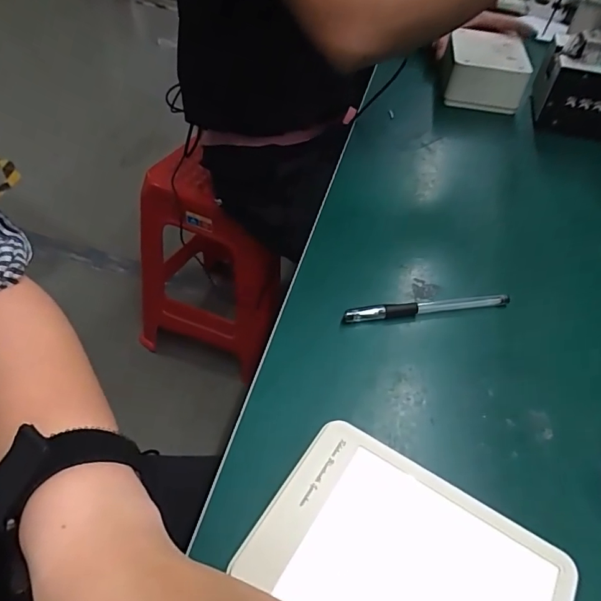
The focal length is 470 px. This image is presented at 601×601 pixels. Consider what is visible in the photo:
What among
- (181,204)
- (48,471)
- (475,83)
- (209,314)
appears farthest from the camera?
(209,314)

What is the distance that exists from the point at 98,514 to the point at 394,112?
0.61 m

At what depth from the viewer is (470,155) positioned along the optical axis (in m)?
0.62

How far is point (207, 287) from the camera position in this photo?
142.1 centimetres

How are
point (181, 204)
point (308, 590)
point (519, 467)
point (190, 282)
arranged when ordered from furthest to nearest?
point (190, 282), point (181, 204), point (519, 467), point (308, 590)

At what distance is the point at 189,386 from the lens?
1.21 m

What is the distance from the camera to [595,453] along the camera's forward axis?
317 mm

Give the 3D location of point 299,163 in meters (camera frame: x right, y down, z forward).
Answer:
(-0.002, -0.222, 0.758)

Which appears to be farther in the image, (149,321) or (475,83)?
(149,321)

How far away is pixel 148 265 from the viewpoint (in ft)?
3.58

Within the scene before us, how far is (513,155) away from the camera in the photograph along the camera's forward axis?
0.64 metres

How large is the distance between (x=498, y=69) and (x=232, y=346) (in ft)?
2.54

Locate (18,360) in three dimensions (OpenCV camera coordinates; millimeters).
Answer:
(-150, 32, 249)

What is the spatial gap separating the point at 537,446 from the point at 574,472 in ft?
0.08

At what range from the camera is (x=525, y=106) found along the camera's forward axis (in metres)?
0.65

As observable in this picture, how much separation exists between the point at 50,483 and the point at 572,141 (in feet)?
2.32

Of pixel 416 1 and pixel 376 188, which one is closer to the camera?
pixel 416 1

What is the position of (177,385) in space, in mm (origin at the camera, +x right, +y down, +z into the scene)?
(-320, 220, 1216)

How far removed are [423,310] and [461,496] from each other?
181 millimetres

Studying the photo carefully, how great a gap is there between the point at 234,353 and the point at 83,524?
37.75 inches

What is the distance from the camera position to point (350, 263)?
55.3 centimetres

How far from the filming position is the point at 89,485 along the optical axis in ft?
0.62

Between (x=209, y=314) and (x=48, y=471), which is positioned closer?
(x=48, y=471)
